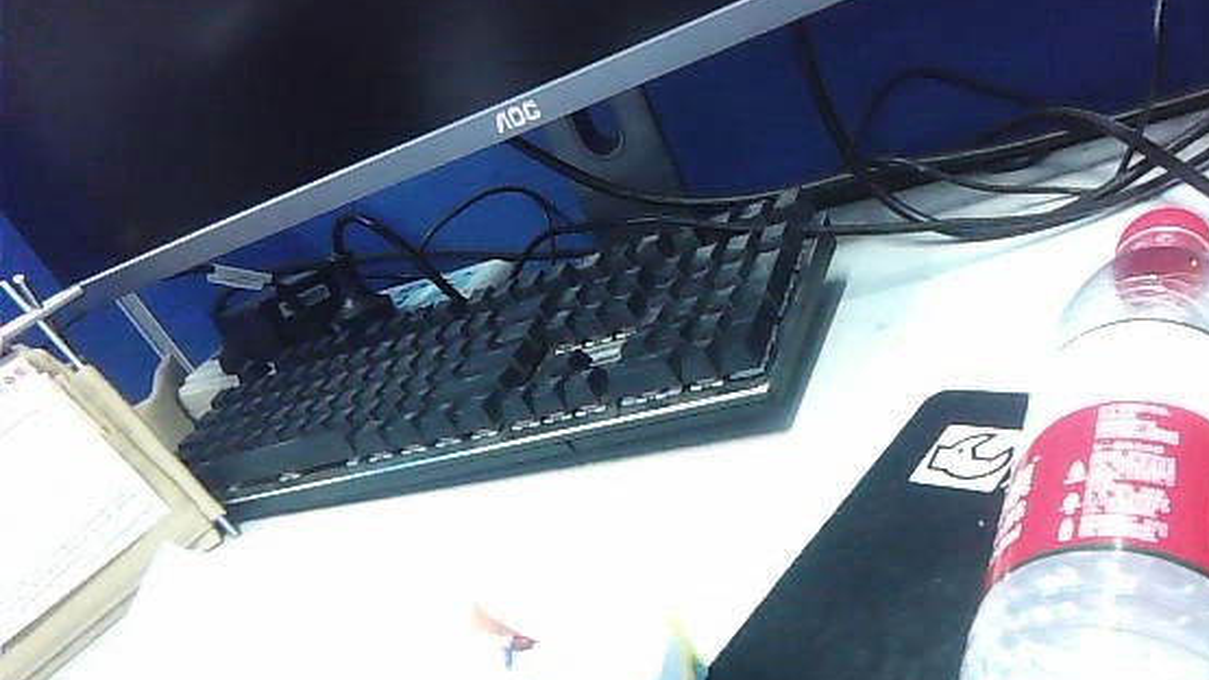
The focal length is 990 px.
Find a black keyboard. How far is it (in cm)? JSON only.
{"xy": [676, 336], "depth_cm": 41.7}
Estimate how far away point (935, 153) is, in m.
0.555
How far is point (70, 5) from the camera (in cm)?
48.4
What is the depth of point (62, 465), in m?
0.528
